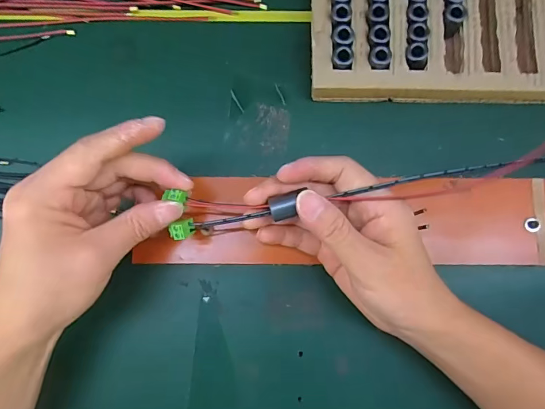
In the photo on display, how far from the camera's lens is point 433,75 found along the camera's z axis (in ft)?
1.06

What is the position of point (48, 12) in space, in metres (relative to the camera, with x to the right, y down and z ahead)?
(-0.200, -0.171, 0.352)

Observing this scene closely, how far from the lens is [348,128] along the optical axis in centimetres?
34.4

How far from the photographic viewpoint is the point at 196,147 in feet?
1.13

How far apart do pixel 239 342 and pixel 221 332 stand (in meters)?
0.02

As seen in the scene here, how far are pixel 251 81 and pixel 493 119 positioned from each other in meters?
0.22

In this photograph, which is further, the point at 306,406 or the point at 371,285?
the point at 306,406

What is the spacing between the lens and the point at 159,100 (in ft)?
1.15

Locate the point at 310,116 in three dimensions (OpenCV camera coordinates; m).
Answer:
(0.033, -0.077, 0.345)

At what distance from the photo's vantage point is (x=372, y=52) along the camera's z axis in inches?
12.67

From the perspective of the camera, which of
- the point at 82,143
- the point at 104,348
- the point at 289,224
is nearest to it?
the point at 82,143

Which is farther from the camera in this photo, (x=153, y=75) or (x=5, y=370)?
(x=153, y=75)

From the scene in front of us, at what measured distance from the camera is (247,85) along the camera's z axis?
350 millimetres

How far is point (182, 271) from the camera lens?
0.33 m

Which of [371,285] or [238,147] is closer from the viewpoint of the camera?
[371,285]

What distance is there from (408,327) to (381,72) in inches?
7.92

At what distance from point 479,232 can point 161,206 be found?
251mm

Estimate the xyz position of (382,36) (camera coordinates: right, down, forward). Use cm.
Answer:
(9.0, -13.7, 32.1)

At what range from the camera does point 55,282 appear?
22.9cm

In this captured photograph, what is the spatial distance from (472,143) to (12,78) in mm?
408

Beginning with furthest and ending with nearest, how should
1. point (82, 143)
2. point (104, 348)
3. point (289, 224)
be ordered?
1. point (104, 348)
2. point (289, 224)
3. point (82, 143)

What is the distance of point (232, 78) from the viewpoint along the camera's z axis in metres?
0.35

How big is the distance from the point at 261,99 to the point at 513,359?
272 millimetres
